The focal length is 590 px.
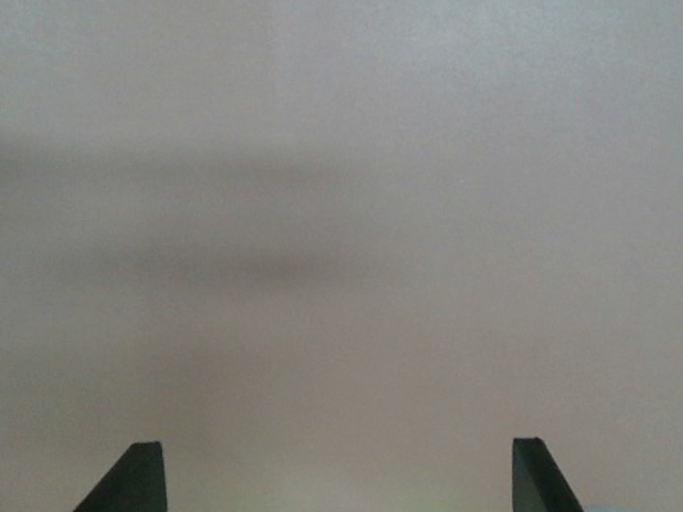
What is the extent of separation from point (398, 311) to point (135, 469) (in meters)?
0.519

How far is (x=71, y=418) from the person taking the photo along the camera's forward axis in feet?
2.301

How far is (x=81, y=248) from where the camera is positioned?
64.5 centimetres

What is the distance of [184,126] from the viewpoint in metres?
0.603

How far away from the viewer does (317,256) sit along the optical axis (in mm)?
633

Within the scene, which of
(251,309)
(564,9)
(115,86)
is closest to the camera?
(564,9)

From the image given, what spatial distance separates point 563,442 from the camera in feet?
2.235

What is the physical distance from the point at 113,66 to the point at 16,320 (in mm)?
301

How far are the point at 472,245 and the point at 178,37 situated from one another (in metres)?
0.364

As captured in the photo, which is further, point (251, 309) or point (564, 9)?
point (251, 309)

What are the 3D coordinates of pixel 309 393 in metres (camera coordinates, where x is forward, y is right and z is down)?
(0.678, -0.035, 0.155)

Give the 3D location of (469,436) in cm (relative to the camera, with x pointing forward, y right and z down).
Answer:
(68.4, 14.9, 20.8)

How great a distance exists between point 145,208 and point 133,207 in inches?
0.51

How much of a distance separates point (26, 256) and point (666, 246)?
68.4 cm

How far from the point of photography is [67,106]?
1.980ft

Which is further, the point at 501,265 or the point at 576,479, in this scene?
the point at 576,479

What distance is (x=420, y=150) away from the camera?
0.596 metres

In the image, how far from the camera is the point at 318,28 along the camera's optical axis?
0.569 m

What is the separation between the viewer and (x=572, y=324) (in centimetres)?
63.9

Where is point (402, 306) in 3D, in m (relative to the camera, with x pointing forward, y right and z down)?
(0.644, 0.067, 0.054)

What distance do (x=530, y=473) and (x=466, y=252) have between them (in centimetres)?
50.6

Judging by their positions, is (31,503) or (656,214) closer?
(656,214)

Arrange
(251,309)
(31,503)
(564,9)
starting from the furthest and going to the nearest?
(31,503) > (251,309) > (564,9)
